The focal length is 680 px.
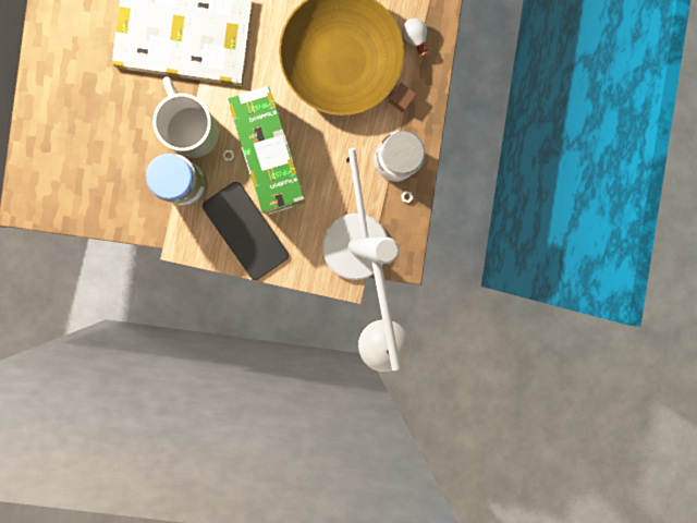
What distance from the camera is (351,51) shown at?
3.481ft

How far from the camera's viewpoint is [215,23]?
102.9cm

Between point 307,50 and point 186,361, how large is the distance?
662 mm

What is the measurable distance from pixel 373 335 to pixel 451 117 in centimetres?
106.6

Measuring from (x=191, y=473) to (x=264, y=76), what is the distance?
0.606 meters

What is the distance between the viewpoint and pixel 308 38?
1051 mm

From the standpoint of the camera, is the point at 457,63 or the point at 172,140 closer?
the point at 172,140

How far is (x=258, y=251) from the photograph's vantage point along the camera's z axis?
3.470 feet

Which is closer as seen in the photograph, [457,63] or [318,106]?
[318,106]

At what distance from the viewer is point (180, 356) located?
54.99 inches

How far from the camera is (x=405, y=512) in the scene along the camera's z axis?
0.728m

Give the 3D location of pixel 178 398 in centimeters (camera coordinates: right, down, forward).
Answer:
(-26.7, 21.4, 106.6)

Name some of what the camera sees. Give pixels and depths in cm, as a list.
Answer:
- mug (184, 123): 104.9 cm
- jar (399, 156): 97.4 cm
- bulb (416, 35): 103.6 cm

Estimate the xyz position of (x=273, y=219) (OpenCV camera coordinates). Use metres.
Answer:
(-0.117, -0.066, 1.066)

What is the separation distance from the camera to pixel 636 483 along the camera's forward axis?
1.842 m

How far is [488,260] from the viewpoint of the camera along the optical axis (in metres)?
1.762

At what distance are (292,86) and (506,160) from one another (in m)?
0.858

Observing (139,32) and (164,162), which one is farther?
(139,32)
